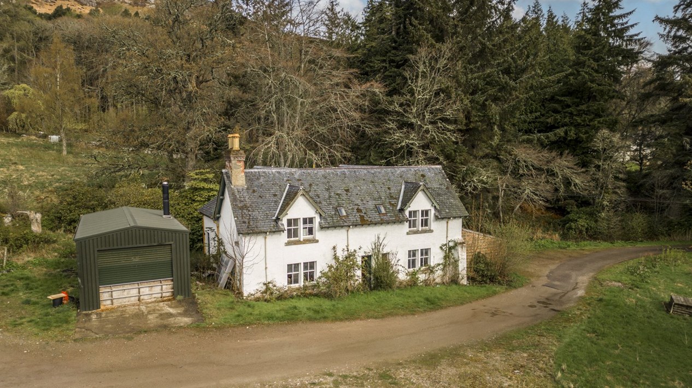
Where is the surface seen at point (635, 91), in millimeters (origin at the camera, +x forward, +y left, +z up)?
(45344, -31992, 11337)

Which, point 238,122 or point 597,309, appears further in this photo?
point 238,122

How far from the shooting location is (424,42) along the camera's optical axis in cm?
3350

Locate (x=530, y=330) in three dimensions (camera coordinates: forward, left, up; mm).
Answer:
(17891, -8030, -5948)

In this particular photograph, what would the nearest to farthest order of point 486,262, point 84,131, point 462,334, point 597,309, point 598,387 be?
point 598,387 < point 462,334 < point 597,309 < point 486,262 < point 84,131

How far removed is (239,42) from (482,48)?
20.3m

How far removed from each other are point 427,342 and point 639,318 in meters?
11.1

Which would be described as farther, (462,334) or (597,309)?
(597,309)

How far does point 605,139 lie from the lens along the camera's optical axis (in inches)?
1433

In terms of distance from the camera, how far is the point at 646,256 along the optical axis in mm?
30672

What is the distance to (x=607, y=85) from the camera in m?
38.8

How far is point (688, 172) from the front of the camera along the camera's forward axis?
35344 millimetres

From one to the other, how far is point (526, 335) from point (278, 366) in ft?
34.8

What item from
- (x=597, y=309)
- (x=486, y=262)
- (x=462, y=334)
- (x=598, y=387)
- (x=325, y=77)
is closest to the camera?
(x=598, y=387)

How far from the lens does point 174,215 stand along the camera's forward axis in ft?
86.5

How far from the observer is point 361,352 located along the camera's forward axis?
585 inches

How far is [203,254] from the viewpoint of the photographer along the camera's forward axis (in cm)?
2409

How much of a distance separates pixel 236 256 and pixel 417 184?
10594 mm

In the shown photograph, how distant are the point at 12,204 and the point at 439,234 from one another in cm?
2648

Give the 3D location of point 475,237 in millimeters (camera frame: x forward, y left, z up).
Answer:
(26016, -8183, -2768)

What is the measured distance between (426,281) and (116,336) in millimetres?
15329

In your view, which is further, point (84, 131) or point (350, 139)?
point (84, 131)

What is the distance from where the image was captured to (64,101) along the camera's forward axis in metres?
42.8
